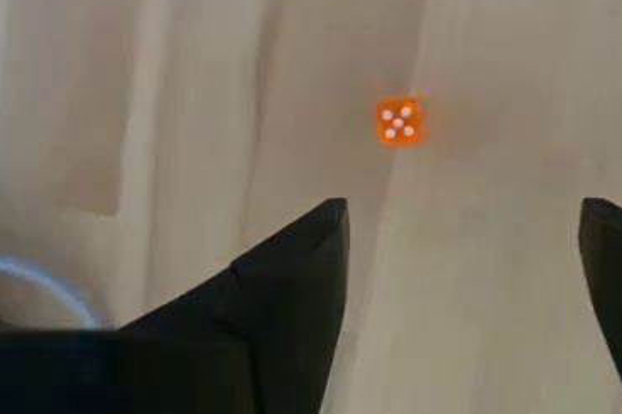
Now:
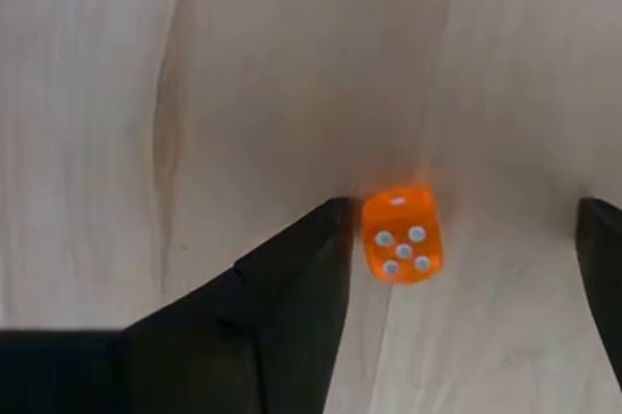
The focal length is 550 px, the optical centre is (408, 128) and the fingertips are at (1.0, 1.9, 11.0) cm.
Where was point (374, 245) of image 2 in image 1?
[381, 119]
